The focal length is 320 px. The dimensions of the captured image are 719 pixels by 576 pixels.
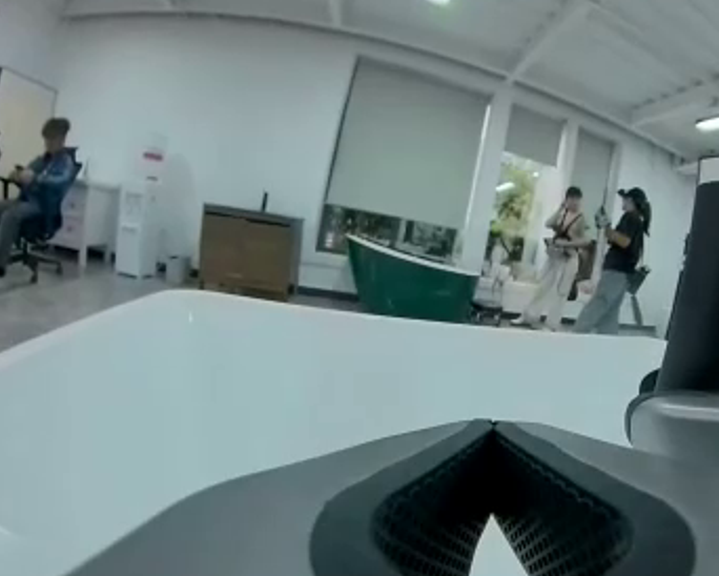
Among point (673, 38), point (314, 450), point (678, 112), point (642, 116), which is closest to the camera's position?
point (314, 450)

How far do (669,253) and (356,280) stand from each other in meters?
4.344

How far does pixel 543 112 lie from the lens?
289.9cm

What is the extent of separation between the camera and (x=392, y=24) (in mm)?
2596

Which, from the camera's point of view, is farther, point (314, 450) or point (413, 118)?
point (413, 118)

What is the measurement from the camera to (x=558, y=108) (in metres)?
2.845

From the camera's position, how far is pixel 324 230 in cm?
333.7

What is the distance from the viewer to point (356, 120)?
3.081 meters

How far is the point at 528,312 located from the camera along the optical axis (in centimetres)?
285.6

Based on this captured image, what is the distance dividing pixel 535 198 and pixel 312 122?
2559 mm

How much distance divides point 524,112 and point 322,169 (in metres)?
2.314

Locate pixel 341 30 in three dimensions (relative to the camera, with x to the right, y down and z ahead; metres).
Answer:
(-0.386, -2.589, 2.832)

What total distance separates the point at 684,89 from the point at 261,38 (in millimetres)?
4392

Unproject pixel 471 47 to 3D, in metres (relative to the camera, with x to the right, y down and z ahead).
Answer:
(0.940, -2.460, 2.586)

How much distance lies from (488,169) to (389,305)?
185.0 centimetres

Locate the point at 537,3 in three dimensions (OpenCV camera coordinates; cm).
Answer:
(118.1, -231.3, 169.4)

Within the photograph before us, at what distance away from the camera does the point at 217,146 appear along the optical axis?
121.58 inches

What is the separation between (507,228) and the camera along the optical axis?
324.2 centimetres

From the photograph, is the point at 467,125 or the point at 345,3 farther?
the point at 467,125

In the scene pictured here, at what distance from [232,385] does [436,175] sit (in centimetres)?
319.4

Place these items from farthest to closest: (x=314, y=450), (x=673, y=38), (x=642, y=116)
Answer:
(x=642, y=116) > (x=673, y=38) > (x=314, y=450)

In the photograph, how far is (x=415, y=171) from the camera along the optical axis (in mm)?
3183

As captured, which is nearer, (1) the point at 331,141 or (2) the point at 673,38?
(2) the point at 673,38
